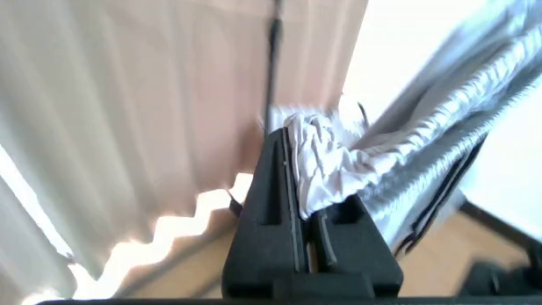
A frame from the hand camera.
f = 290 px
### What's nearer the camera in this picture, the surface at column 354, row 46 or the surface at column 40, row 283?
The surface at column 40, row 283

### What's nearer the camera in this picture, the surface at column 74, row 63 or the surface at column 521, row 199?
The surface at column 74, row 63

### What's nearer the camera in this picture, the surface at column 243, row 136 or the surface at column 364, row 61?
The surface at column 243, row 136

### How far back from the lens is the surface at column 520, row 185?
114.2 cm

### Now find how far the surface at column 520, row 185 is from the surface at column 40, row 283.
171.2 cm

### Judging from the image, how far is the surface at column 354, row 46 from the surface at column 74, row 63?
114.6 cm

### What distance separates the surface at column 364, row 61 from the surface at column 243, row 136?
72.3 cm

